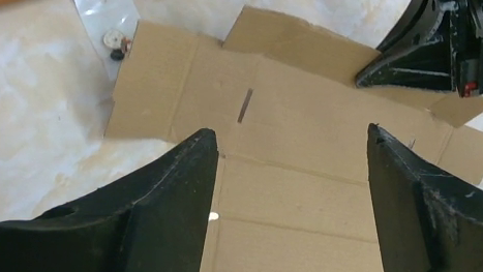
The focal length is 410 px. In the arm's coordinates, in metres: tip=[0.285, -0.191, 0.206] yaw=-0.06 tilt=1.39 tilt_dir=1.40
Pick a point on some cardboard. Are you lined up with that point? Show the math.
Cardboard: at (293, 261)
Going straight down, the gripper lands at: (160, 217)
Error right in the image ~ 0.116 m
Error up in the image ~ -0.024 m
Image right, in the arm's axes = (cos(yaw), sin(yaw)) = (cos(-0.06), sin(-0.06)) = (0.998, -0.060)
Image up, in the arm's axes = (-sin(yaw), cos(yaw)) = (0.060, 0.998)
Move = error right * image right + error up * image up = 0.116 * (0.998, -0.060) + (-0.024) * (0.060, 0.998) = (0.114, -0.031) m
Target = tip + move = (0.285, -0.191) + (0.114, -0.031) = (0.399, -0.222) m
Distance to move = sqrt(0.114**2 + (-0.031)**2) = 0.118 m
Lined up (within 0.02 m)? 0.118 >= 0.02, so no
